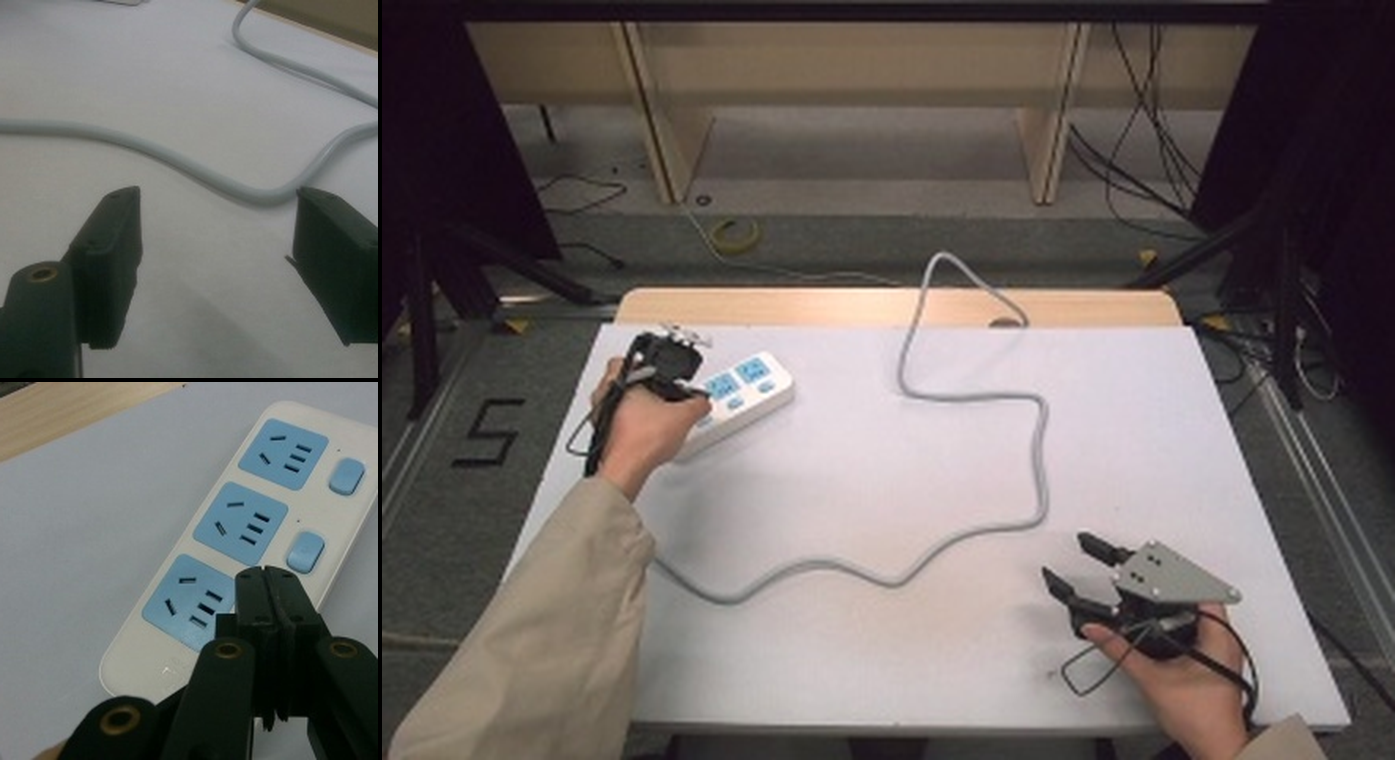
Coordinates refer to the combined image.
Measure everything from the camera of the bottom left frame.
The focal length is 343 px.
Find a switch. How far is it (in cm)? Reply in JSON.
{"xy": [308, 549], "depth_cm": 14.5}
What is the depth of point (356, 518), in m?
0.149
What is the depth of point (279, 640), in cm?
8.1
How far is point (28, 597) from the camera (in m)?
0.193
